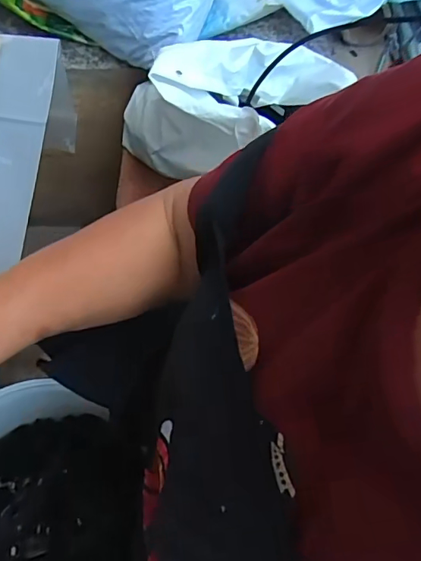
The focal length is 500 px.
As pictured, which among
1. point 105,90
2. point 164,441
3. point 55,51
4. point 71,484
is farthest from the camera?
point 105,90

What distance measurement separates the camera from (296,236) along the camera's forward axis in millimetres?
266

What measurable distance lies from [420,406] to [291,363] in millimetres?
67

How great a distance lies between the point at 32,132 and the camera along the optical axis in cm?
51.6

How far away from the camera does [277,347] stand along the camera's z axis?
26.3 centimetres

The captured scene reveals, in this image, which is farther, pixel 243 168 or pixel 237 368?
pixel 243 168

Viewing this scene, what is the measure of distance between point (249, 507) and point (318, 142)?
0.182 m

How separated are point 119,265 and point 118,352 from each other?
21.6 cm

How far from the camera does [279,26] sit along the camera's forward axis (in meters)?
0.761

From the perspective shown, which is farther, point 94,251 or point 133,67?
point 133,67

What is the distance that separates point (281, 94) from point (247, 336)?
0.448 meters

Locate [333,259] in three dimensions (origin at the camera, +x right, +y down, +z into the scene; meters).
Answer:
(0.059, -0.011, 0.244)

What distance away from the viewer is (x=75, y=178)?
870 millimetres

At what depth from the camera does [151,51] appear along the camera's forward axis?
2.081 ft

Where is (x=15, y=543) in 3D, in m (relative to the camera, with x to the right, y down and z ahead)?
(-0.224, 0.297, 0.612)

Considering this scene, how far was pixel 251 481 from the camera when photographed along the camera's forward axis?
0.830 ft

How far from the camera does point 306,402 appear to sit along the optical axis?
9.57 inches

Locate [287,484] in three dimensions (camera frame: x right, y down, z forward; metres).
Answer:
(0.034, 0.090, 0.242)

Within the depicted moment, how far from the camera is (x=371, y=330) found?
8.77 inches

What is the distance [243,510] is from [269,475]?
2.0cm

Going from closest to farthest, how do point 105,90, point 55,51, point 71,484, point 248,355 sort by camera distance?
point 248,355
point 55,51
point 71,484
point 105,90

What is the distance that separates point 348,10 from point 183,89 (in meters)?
0.340

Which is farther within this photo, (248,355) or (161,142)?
(161,142)
